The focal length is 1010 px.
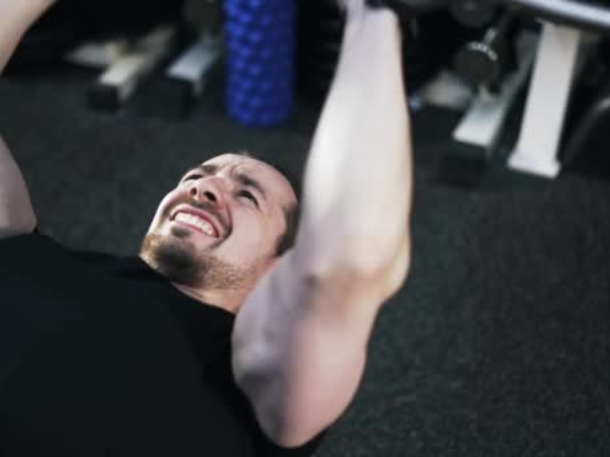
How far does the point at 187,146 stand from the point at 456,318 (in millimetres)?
877

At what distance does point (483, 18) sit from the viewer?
2.29 m

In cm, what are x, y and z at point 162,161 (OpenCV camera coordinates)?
(-36, -17, 252)

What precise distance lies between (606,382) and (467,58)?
86 cm

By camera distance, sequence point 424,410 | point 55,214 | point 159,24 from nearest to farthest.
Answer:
point 424,410 < point 55,214 < point 159,24

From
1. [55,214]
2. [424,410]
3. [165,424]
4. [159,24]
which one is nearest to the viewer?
[165,424]

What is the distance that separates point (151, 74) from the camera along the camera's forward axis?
2.85 m

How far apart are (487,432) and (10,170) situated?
98cm

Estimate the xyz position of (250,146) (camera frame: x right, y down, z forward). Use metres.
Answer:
(-0.14, -0.21, 2.58)

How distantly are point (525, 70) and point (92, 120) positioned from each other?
1176 millimetres

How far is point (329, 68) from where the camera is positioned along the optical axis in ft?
8.78

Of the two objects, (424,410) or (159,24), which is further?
(159,24)

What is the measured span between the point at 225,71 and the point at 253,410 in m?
1.88

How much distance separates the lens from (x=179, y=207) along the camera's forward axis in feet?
4.44

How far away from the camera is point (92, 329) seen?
3.86 feet

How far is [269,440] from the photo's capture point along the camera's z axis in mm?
1153

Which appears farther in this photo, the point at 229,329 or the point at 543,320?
the point at 543,320

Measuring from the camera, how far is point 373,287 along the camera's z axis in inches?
39.5

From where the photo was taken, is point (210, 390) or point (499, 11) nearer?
point (210, 390)

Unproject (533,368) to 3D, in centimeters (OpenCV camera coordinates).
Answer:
(44, 27, 197)

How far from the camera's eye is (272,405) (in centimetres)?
108

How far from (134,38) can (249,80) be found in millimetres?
443

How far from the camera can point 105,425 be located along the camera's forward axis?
111cm
